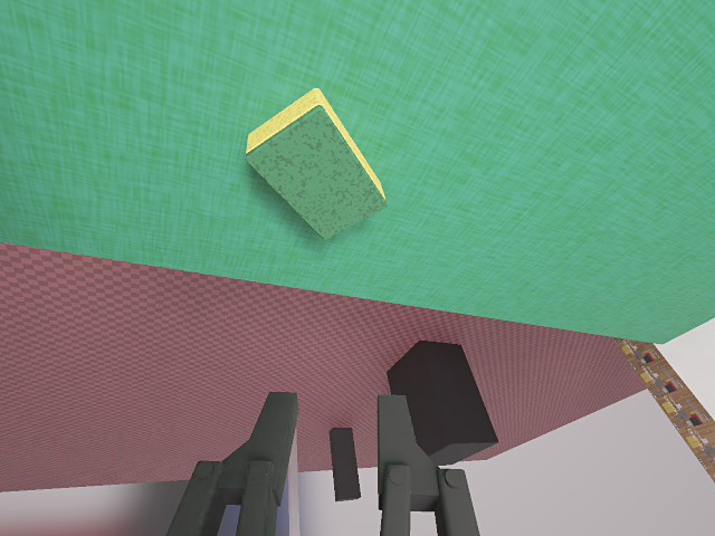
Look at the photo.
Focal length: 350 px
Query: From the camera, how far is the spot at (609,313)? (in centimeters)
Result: 54.0 centimetres
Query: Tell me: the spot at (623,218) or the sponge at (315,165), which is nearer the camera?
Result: the sponge at (315,165)
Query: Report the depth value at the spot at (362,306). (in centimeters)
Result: 178.0 centimetres
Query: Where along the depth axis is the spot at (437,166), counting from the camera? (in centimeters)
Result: 28.9 centimetres
